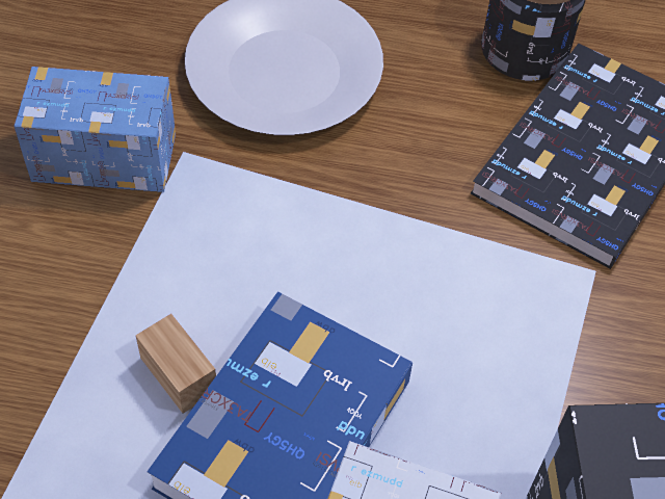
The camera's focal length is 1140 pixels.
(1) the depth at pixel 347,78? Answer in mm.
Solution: 1108 mm
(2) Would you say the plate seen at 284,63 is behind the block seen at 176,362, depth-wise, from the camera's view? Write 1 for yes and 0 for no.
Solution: 1
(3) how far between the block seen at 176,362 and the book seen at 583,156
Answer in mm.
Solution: 422 mm
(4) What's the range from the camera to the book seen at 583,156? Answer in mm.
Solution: 1048 mm
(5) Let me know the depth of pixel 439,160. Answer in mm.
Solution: 1065 mm
